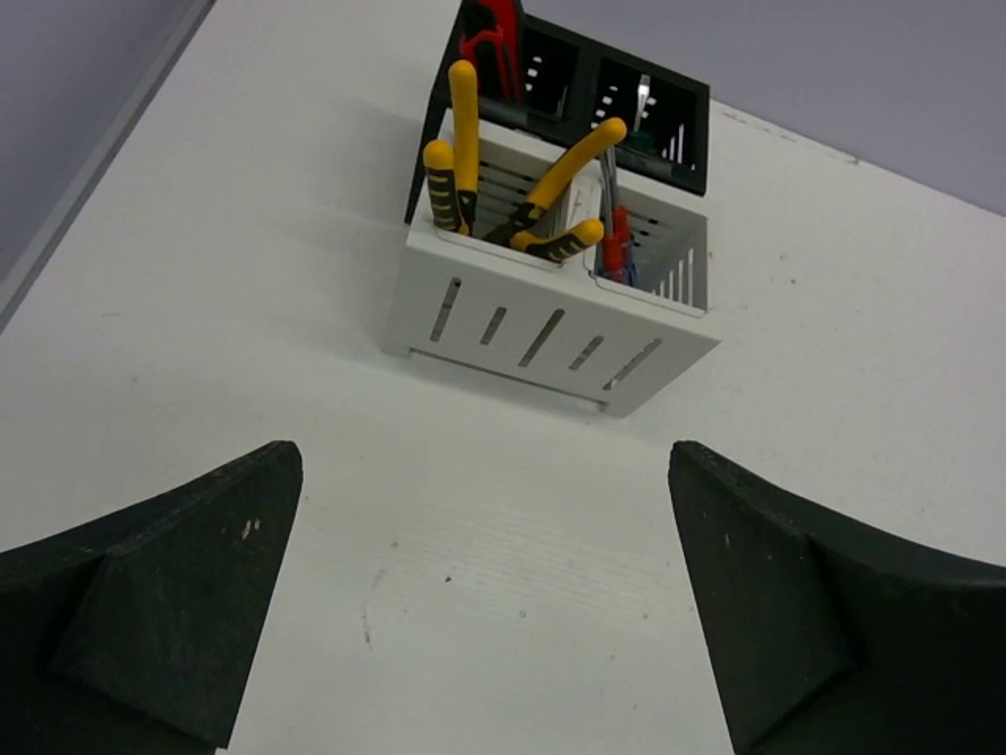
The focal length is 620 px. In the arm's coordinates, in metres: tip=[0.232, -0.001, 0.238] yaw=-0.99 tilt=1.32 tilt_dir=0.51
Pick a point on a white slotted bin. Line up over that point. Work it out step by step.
White slotted bin: pixel (491, 307)
Going straight down, the gripper lands at: (389, 577)
Gap right in the image ≈ 0.039 m
Gap up in the image ≈ 0.141 m
Image right, in the arm's axes = (cos(yaw), sin(yaw)) = (cos(-0.99), sin(-0.99)) = (0.549, -0.836)
Image up, in the arm's axes = (-sin(yaw), cos(yaw)) = (0.836, 0.549)
Move = gap right × image right + gap up × image up = 0.039 × (0.549, -0.836) + 0.141 × (0.836, 0.549) = (0.139, 0.045) m
New position = tip + move = (0.232, -0.001) + (0.139, 0.045) = (0.371, 0.044) m
Length of the move = √(0.139² + 0.045²) = 0.146 m
Lined up to begin with (within 0.02 m)? 0.146 ≥ 0.02, so no
